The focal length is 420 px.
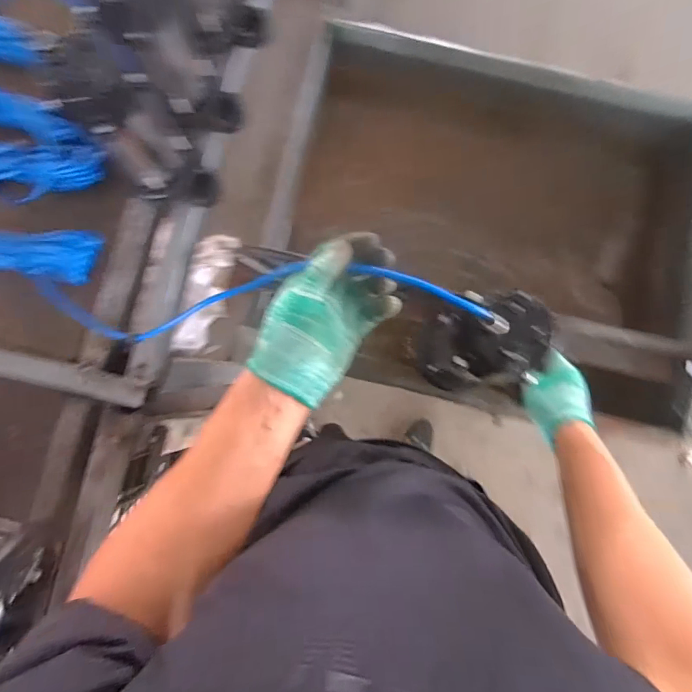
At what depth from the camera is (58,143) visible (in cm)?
60.8

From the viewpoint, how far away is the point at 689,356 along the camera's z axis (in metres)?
0.622

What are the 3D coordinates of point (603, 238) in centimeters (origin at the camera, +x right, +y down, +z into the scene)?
(49.7, -20.9, 82.0)

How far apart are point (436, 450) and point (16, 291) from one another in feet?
3.751

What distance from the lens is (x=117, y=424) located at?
63.5 cm

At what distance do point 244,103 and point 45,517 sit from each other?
0.689 m

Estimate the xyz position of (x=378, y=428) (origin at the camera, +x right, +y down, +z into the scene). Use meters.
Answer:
(0.105, 0.271, 1.402)

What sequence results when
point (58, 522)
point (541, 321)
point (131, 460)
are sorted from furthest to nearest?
point (131, 460) > point (58, 522) > point (541, 321)

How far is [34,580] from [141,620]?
40.1 centimetres

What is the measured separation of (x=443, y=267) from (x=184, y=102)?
0.536 meters

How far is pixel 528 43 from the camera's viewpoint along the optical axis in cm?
142.4

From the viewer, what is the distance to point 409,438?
1343 mm

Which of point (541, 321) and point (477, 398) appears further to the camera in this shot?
point (477, 398)

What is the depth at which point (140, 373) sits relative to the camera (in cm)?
63.2

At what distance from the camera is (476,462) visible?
52.29 inches

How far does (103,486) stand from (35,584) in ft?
0.454

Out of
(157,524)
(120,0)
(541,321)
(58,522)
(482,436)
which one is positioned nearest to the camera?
(157,524)

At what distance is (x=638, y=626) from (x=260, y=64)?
840 millimetres

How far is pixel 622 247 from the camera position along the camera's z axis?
0.809 metres

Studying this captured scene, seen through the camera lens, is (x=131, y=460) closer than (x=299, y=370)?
No

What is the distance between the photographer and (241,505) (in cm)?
35.3

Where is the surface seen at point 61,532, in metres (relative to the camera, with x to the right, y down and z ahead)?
(-0.406, 0.265, 0.608)

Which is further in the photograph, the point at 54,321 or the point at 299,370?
the point at 54,321
